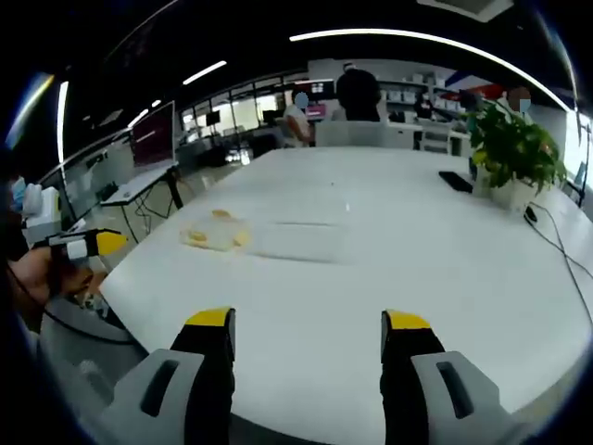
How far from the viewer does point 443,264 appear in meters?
0.266

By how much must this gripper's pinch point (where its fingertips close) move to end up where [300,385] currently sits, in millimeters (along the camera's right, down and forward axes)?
(-15, 113, 29)

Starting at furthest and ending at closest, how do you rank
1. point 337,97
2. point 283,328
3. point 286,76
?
point 286,76, point 337,97, point 283,328

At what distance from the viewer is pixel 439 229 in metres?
0.344

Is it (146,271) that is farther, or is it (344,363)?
(146,271)

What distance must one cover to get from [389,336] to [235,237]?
37.3cm

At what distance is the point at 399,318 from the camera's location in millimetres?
87

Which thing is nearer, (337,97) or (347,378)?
(347,378)

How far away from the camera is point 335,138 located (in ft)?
3.637

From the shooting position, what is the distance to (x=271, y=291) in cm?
27.5

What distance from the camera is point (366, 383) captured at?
0.148 metres

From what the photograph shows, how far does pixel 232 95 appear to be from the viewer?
14.970ft

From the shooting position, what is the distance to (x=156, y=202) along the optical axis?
120.96 inches

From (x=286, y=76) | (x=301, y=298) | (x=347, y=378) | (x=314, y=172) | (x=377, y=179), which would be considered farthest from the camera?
(x=286, y=76)

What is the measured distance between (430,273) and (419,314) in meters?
0.082

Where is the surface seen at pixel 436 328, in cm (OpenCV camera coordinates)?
(16.7, 13.0, 18.1)

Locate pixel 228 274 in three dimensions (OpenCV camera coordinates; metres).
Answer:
(-0.130, 0.085, 0.312)

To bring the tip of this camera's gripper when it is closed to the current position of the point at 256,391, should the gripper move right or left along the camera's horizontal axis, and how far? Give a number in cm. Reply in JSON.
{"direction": "left", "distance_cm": 6.4}

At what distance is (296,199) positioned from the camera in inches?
20.53

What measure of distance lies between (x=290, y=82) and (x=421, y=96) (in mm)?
3514

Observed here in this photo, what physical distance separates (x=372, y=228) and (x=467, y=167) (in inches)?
31.32

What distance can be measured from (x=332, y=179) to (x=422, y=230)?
1.156ft

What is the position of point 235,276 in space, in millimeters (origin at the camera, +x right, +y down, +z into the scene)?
(-115, 86, 307)

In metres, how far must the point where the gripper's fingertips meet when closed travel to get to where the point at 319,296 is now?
0.139

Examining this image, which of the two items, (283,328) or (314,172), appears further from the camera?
(314,172)

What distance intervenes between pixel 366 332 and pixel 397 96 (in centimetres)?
577.5

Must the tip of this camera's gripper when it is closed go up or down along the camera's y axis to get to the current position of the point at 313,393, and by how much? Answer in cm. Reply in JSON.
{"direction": "down", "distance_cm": 11.8}
